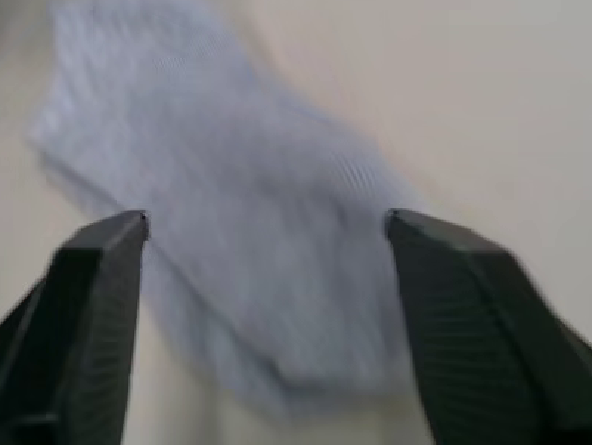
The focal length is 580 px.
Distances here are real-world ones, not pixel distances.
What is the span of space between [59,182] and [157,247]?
0.061 metres

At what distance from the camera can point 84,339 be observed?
0.214 ft

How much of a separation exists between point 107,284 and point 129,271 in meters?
0.017

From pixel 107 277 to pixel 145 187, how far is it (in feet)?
0.427

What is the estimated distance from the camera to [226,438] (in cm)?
15.9

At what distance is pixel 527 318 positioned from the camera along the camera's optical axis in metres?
0.070

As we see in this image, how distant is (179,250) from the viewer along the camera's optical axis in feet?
0.616

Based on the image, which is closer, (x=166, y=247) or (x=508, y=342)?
(x=508, y=342)

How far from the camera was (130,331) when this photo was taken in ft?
0.301

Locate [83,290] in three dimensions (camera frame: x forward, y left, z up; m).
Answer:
(0.069, 0.026, -0.008)

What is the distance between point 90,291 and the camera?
0.069 m

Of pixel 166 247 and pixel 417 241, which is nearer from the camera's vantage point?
pixel 417 241

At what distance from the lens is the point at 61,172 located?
0.730ft

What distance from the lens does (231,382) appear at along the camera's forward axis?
0.541 feet

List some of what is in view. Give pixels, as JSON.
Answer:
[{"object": "socks", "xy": [219, 215]}]

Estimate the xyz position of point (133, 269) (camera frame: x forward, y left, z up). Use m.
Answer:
(0.099, 0.028, -0.008)
